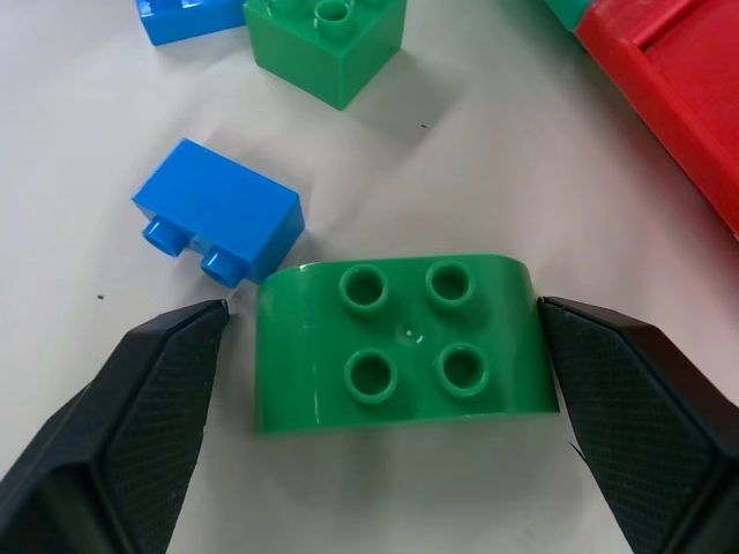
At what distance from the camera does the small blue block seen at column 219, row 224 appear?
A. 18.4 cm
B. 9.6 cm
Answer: B
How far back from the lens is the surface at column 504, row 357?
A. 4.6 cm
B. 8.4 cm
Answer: B
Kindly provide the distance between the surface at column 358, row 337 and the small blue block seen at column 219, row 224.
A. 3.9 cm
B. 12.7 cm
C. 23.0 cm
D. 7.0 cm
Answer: A
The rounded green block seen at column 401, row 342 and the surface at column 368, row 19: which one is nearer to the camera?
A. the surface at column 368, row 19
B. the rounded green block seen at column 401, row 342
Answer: B
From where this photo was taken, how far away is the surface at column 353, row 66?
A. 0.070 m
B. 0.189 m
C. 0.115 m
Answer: C
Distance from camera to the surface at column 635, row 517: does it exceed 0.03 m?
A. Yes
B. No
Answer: A
